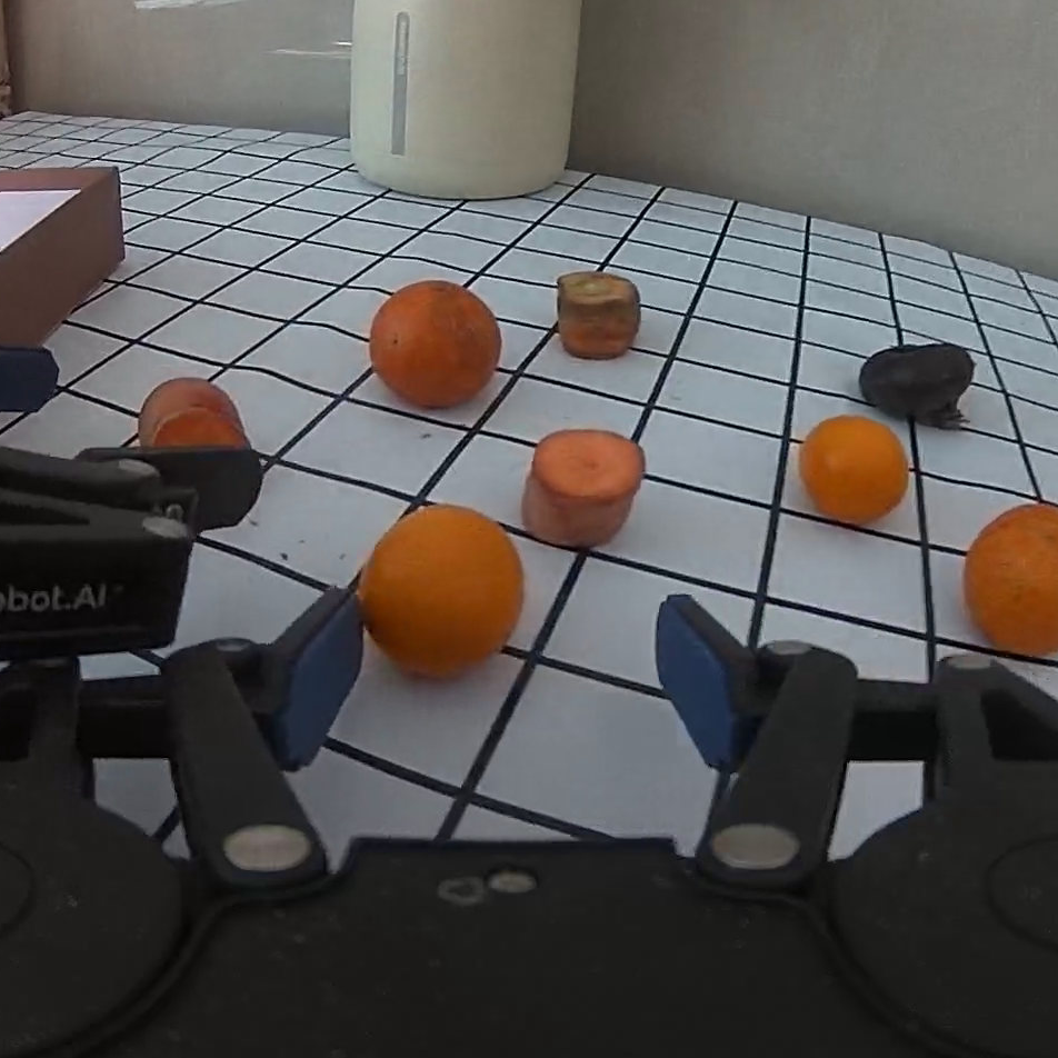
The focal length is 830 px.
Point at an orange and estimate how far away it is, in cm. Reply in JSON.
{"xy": [441, 590], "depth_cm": 13.7}
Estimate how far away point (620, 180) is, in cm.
51.0
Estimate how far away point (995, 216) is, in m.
0.461
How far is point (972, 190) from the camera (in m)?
0.460
